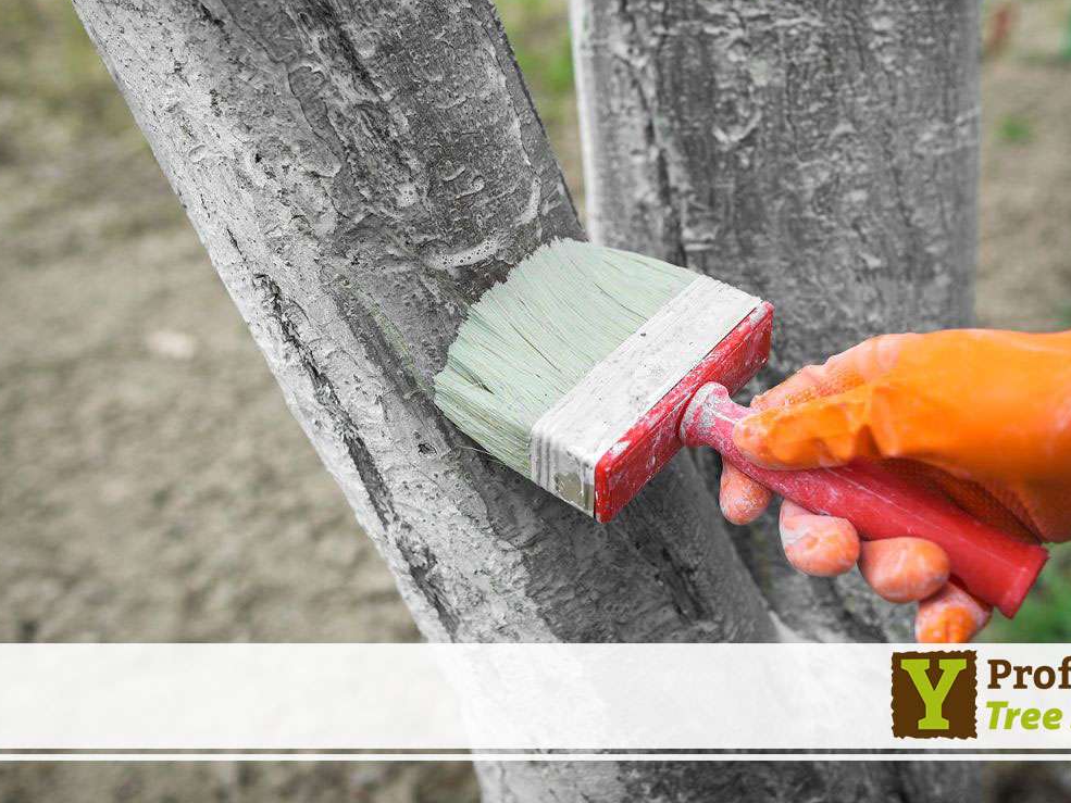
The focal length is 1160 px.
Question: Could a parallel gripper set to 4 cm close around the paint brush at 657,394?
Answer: No.

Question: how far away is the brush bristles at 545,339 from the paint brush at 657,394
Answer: 4.1 cm.

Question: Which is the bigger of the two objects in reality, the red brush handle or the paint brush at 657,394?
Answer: The paint brush.

